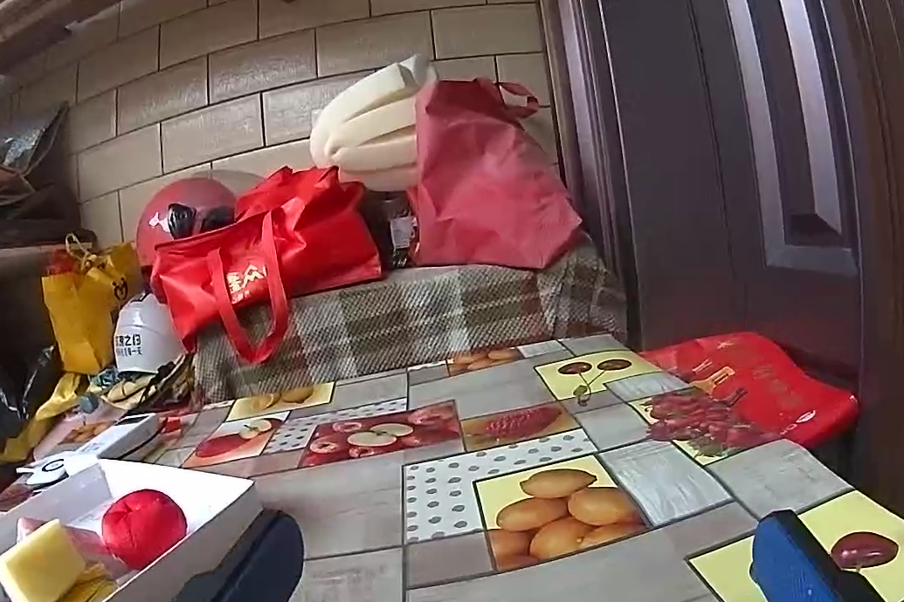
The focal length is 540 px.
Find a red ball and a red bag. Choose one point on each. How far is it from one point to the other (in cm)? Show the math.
Red ball: pixel (142, 523), depth: about 28.9 cm
Red bag: pixel (487, 197), depth: about 80.7 cm
Offset in the image plane: about 41.5 cm
Depth offset = 80.7 - 28.9 = 51.8 cm
Total distance = sqrt(offset in the image plane^2 + depth offset^2) = sqrt(41.5^2 + 51.8^2) = 66.4 cm
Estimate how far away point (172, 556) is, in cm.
26.1
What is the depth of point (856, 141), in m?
0.515
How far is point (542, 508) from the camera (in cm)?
35.9
